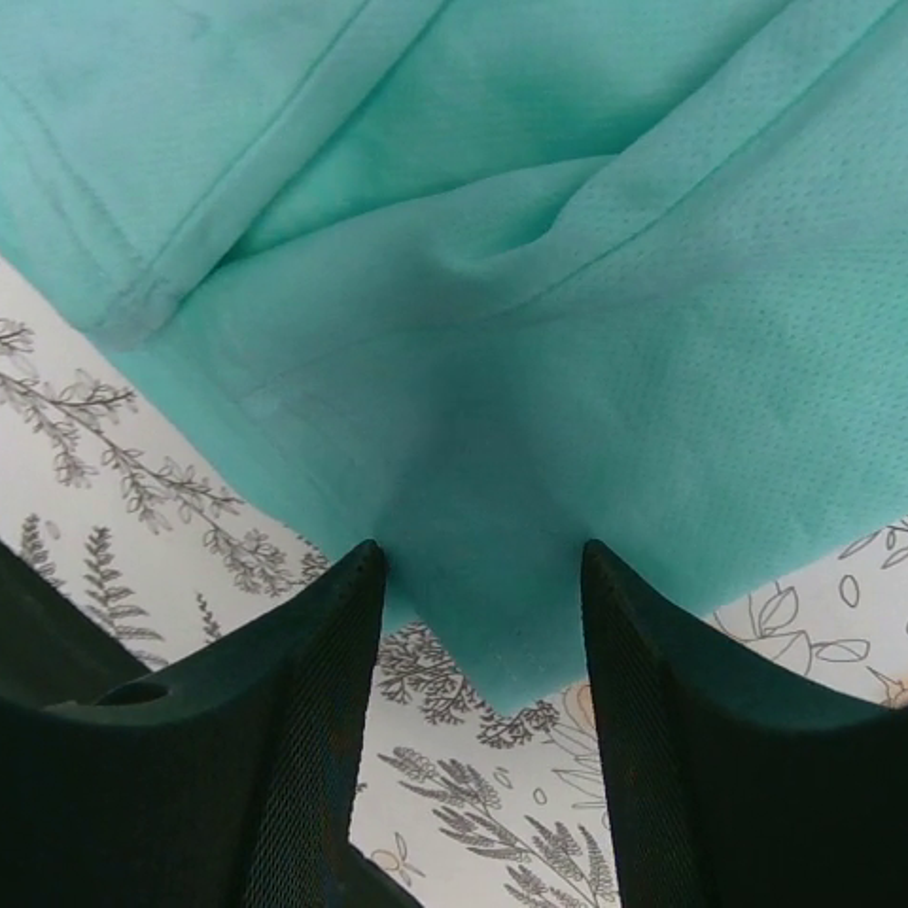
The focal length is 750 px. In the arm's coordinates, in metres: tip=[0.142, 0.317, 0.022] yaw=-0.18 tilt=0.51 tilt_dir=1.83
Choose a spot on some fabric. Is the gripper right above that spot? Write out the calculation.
Fabric: at (496, 284)
Going straight down, the gripper lands at: (482, 553)
Gap right in the picture: about 0.005 m
Gap up in the picture: about 0.056 m
Picture right, in the arm's axes = (cos(yaw), sin(yaw)) = (cos(-0.18), sin(-0.18)) = (0.984, -0.179)
Picture up, in the arm's axes = (-sin(yaw), cos(yaw)) = (0.179, 0.984)
Move = gap right * picture right + gap up * picture up = 0.005 * (0.984, -0.179) + 0.056 * (0.179, 0.984) = (0.015, 0.054) m
Target = tip + move = (0.142, 0.317) + (0.015, 0.054) = (0.157, 0.371) m
Distance to move = sqrt(0.015^2 + 0.054^2) = 0.056 m
Lined up (within 0.02 m)? 0.056 >= 0.02, so no
